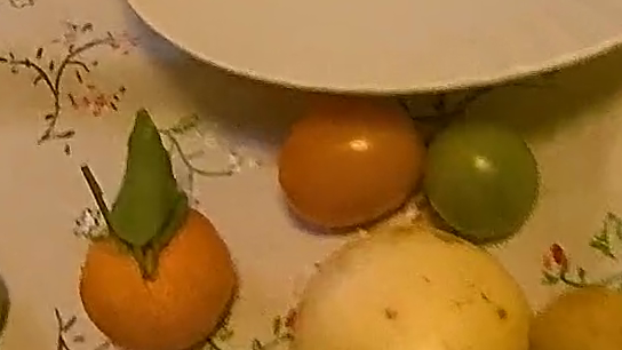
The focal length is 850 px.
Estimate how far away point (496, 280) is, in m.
0.169
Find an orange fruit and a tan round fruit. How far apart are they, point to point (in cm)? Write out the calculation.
Orange fruit: at (160, 316), depth ≈ 19.4 cm
Tan round fruit: at (592, 347), depth ≈ 15.8 cm
Gap across the image ≈ 9.1 cm
Depth gap = 19.4 - 15.8 = 3.6 cm
Distance = sqrt(gap across the image^2 + depth gap^2) = sqrt(9.1^2 + 3.6^2) = 9.8 cm
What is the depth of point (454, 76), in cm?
17.8
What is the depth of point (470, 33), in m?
0.197
